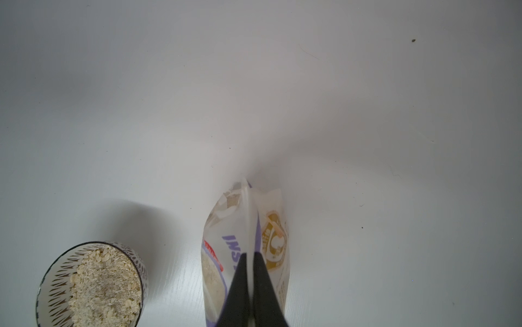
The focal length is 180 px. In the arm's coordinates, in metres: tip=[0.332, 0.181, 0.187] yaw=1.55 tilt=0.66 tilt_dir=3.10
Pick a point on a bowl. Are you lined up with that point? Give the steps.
Bowl: at (53, 311)
Going straight down, the gripper lands at: (251, 222)
Error right in the picture: about -0.225 m
Error up in the picture: about -0.088 m
Picture right, in the arm's axes = (cos(yaw), sin(yaw)) = (cos(1.55), sin(1.55)) = (0.021, 1.000)
Picture up, in the arm's axes = (-sin(yaw), cos(yaw)) = (-1.000, 0.021)
Move = error right * picture right + error up * picture up = -0.225 * (0.021, 1.000) + (-0.088) * (-1.000, 0.021) = (0.083, -0.227) m
New position = tip + move = (0.332, 0.181) + (0.083, -0.227) = (0.415, -0.046) m
Distance to move = sqrt(0.083^2 + (-0.227)^2) = 0.242 m
Lined up (within 0.02 m)? 0.242 >= 0.02, so no
